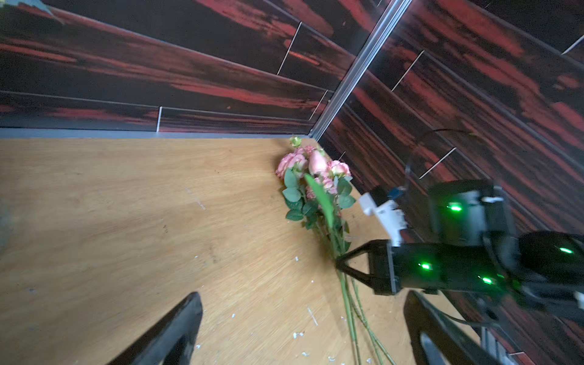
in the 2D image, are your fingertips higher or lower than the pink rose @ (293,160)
Lower.
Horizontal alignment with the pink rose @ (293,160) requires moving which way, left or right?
left
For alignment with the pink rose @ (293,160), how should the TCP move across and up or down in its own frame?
1.4 centimetres to the left and 7.9 centimetres down.
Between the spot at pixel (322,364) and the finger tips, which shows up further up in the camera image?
The finger tips.
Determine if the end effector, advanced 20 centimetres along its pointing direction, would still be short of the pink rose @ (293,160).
Yes.
